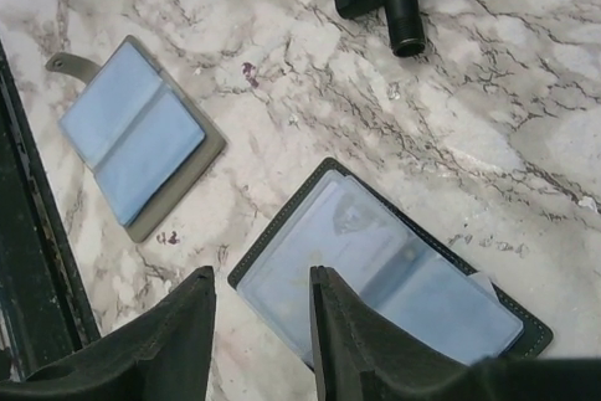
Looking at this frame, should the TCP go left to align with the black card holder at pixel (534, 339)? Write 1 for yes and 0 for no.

0

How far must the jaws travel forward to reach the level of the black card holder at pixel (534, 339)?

Approx. 0.9 inches

